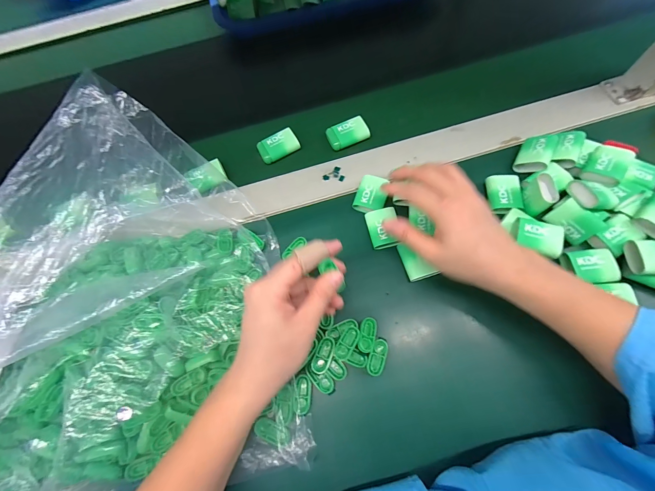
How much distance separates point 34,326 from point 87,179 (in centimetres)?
14.3

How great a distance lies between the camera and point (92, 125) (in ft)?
0.935

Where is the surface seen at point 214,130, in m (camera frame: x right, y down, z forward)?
(-0.192, -0.195, 0.497)

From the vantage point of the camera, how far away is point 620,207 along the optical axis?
1.010 feet

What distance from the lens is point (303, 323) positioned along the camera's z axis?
9.07 inches

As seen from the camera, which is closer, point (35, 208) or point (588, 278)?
point (35, 208)

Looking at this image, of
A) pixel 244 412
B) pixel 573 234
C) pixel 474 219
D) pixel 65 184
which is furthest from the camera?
pixel 573 234

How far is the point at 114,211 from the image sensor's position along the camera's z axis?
0.299 m

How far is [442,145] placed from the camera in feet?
1.211

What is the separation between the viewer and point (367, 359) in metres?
0.287

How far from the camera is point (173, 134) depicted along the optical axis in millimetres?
302

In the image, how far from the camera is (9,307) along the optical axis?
0.261 meters

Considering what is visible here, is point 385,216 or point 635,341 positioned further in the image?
point 385,216

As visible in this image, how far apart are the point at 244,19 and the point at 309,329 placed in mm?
484

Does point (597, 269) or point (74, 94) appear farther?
point (597, 269)

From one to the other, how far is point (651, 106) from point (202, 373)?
1.992 feet

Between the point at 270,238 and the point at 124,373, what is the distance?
0.184 meters

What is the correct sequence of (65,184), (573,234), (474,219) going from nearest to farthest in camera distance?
(474,219), (65,184), (573,234)

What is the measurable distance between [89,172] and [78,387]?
19.4cm

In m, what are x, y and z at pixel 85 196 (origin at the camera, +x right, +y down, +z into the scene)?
(-0.237, -0.048, 0.287)

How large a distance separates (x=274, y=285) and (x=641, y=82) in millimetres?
512

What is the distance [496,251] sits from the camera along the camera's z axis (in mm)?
248

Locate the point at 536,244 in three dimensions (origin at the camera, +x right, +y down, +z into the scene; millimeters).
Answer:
(208, -1, 292)
